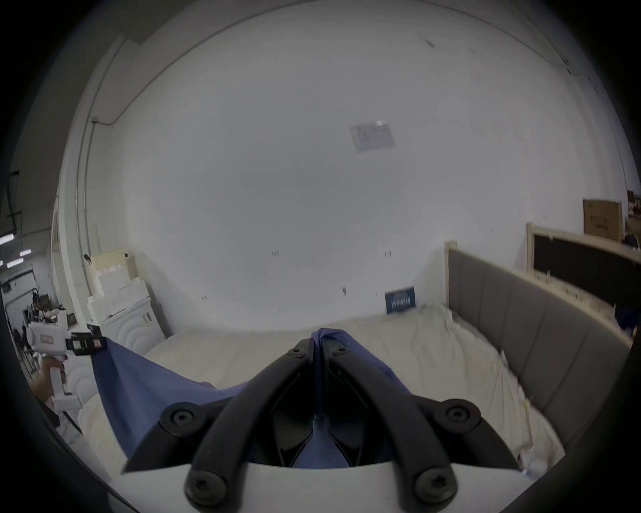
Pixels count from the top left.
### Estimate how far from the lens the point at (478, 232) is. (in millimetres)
893mm

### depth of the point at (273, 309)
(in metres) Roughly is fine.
1.13m

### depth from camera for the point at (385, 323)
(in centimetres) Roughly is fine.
92cm

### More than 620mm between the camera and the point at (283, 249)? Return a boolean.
True

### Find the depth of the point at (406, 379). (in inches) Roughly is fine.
20in

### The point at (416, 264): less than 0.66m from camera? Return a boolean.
False

